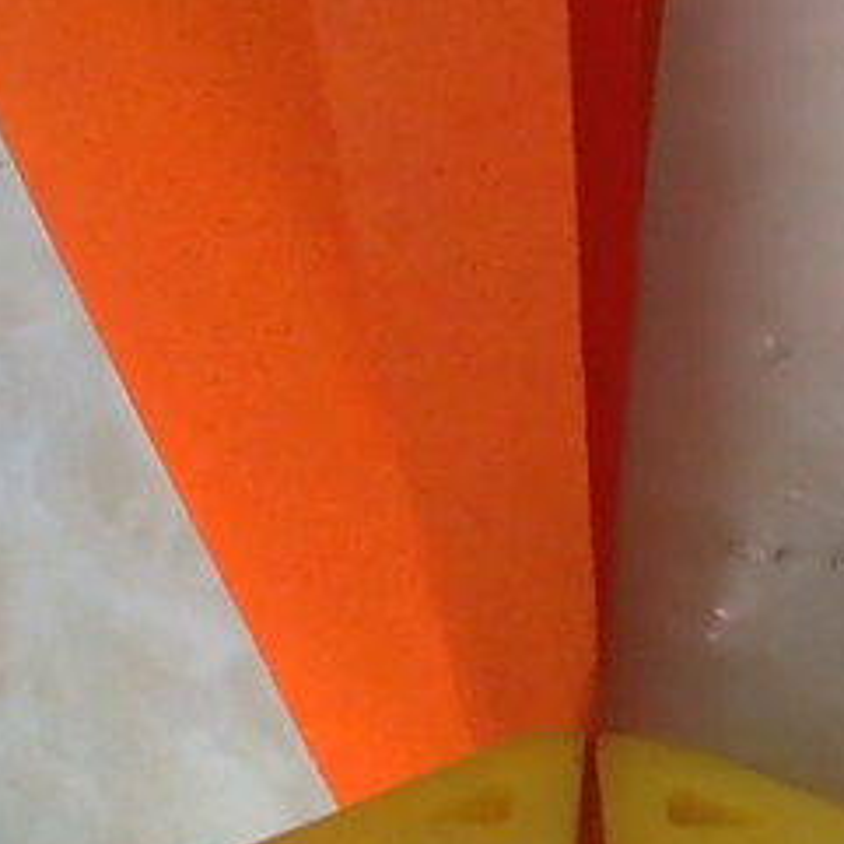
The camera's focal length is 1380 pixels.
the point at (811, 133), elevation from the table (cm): 0.0
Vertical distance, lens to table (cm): 8.3
